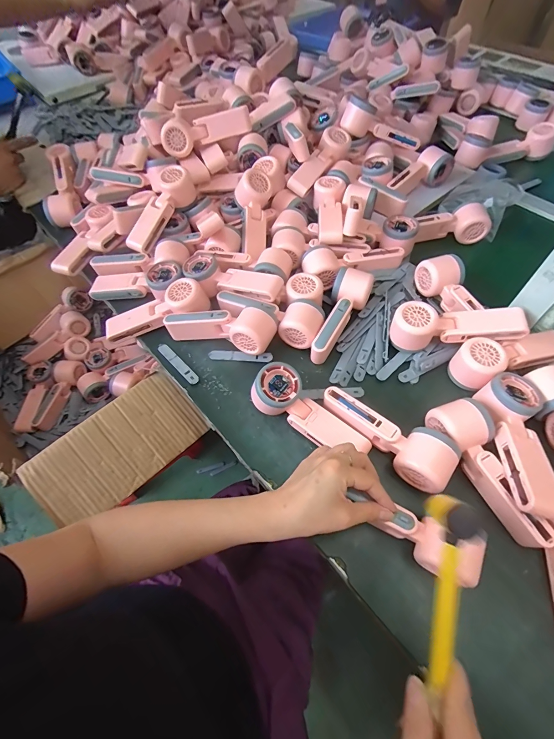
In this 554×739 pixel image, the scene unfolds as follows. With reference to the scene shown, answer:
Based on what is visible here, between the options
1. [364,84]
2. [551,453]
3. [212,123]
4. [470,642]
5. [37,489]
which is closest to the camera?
[470,642]

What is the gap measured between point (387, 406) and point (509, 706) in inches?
12.06

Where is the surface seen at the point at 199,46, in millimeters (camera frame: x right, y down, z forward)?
(-199, -831, 853)

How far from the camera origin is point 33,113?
0.917 meters

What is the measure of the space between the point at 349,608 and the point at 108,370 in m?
0.881

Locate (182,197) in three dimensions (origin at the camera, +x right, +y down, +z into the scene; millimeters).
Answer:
(-168, -305, 590)

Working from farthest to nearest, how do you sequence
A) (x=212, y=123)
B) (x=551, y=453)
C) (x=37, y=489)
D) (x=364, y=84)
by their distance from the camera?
1. (x=364, y=84)
2. (x=212, y=123)
3. (x=37, y=489)
4. (x=551, y=453)

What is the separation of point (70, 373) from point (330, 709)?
1.010m

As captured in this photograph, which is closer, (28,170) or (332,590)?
(28,170)

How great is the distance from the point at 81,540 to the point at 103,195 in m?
0.596

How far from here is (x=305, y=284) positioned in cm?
50.5

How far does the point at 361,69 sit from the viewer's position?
0.850 meters

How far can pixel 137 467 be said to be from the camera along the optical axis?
1.729 feet

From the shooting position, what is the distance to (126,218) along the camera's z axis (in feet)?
1.869

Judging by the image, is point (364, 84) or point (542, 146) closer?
point (542, 146)

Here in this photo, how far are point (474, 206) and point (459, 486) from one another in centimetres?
48.6

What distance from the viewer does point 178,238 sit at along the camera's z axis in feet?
1.925

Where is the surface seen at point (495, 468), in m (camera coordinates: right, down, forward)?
(0.240, 0.109, 0.364)

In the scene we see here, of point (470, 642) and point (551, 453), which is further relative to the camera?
point (551, 453)

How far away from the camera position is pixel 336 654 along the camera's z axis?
0.853 meters

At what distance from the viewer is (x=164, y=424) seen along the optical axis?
1.828 ft

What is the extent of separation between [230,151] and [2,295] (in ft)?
2.146

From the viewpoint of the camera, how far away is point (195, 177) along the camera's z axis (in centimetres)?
60.3
